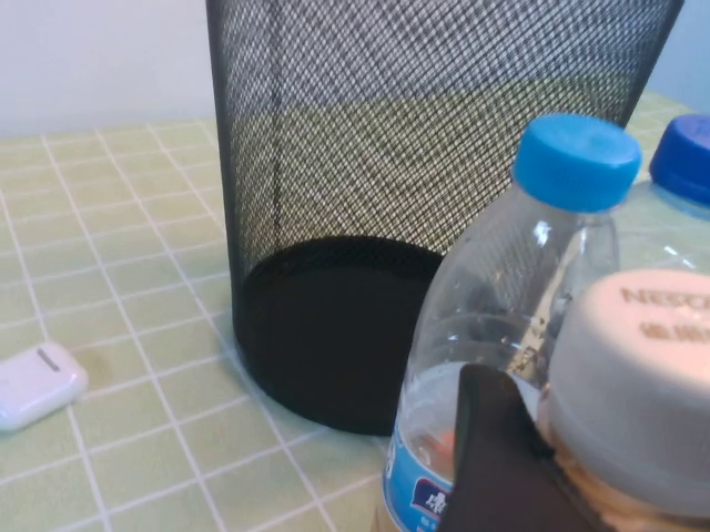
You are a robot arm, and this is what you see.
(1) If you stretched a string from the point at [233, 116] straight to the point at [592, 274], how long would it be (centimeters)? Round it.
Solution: 20 centimeters
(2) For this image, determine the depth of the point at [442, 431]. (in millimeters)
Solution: 223 millimeters
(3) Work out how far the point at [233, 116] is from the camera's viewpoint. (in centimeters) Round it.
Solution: 33 centimeters
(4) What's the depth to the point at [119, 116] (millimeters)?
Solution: 665 millimeters
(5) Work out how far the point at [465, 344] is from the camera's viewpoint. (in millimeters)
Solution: 209 millimeters
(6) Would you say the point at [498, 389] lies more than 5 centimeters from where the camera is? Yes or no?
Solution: yes
